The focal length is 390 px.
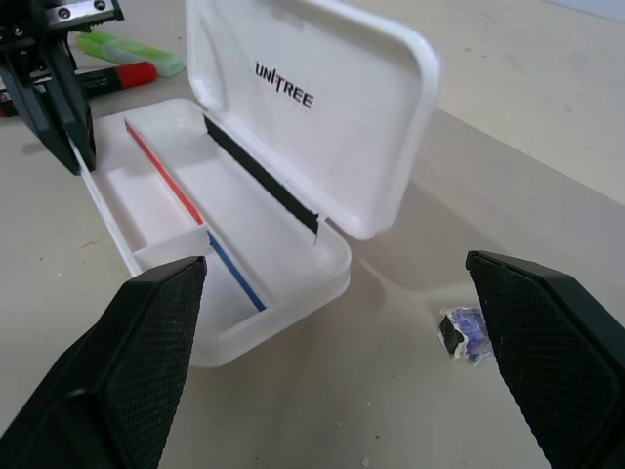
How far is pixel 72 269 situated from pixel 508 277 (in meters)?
0.205

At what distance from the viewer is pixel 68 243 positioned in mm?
211

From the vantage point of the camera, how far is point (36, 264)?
20.1cm

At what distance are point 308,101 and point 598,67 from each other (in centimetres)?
38.3

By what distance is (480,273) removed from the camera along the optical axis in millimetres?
95

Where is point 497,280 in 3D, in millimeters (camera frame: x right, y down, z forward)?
(43, 11, 87)

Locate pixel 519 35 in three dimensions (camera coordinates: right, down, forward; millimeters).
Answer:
(249, -235, 455)

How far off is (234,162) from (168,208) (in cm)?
5.6

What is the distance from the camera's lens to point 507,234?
0.779 feet

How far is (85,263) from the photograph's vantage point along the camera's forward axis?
0.666 feet

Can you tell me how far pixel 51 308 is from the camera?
0.609ft

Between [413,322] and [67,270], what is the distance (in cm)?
18.2

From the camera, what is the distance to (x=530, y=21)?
0.487 metres

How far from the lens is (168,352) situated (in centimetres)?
7.5

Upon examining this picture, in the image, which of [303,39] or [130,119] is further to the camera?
[130,119]

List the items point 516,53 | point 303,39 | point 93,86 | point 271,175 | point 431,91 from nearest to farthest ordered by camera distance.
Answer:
point 431,91 < point 303,39 < point 271,175 < point 93,86 < point 516,53

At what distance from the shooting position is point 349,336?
0.606 ft

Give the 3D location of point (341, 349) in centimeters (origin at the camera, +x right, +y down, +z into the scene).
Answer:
(1.5, 5.5, 18.0)

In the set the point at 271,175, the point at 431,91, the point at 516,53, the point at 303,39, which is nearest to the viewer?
the point at 431,91

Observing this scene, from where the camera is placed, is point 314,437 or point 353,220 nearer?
point 314,437

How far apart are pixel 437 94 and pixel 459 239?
112mm

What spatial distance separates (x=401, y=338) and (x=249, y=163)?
0.139m

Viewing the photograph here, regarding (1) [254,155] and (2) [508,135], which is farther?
(2) [508,135]
